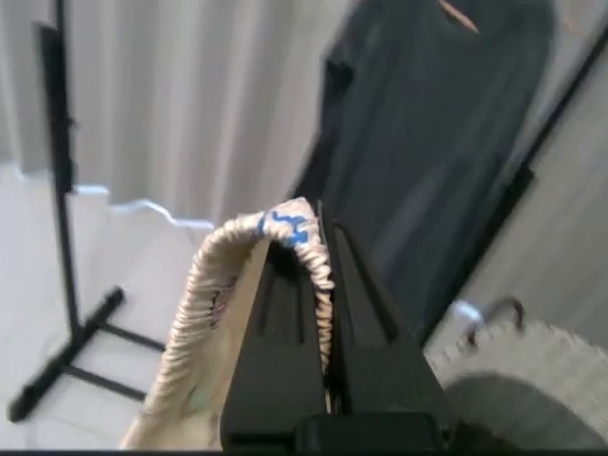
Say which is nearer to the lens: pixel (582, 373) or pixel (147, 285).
pixel (582, 373)

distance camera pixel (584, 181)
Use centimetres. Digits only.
113.7

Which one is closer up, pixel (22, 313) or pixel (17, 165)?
pixel (22, 313)

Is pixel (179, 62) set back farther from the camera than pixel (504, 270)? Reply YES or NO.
NO.

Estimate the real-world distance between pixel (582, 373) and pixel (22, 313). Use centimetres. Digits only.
125.3

